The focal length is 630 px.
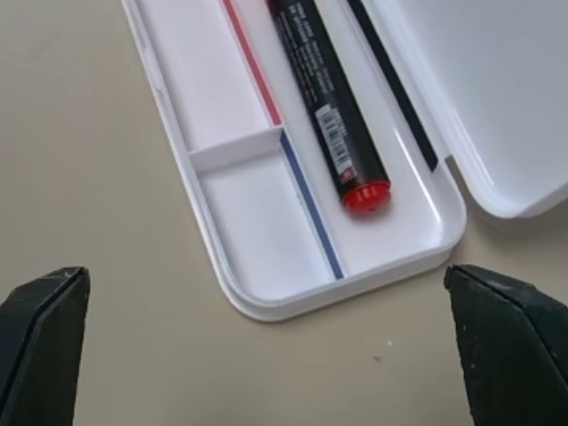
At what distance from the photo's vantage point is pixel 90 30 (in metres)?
0.253

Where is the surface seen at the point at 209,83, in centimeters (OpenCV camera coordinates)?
(-2.9, -4.9, 24.1)

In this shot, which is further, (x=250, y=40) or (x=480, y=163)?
(x=250, y=40)

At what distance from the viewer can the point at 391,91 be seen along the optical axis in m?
0.243

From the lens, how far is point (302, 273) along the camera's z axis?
0.216 meters

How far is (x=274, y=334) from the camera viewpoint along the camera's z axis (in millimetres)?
212

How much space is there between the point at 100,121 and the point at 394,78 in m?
0.113

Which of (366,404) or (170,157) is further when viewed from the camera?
(170,157)

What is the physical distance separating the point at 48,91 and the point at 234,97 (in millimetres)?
74

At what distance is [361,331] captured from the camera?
0.215 metres

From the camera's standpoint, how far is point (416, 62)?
0.785ft

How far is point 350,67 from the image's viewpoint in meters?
0.246

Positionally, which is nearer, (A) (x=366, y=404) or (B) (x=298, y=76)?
(A) (x=366, y=404)

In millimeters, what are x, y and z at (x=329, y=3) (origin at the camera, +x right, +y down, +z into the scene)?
(18, -83, 256)

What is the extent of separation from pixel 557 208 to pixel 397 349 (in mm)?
82

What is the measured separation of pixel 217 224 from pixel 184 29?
83mm

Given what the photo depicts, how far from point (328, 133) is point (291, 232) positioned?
0.123ft

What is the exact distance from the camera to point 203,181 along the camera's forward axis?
229 millimetres

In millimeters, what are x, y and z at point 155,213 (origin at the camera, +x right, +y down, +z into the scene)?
(-47, 0, 226)

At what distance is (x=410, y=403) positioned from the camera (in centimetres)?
20.7

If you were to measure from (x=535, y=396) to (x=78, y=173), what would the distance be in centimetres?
18.3
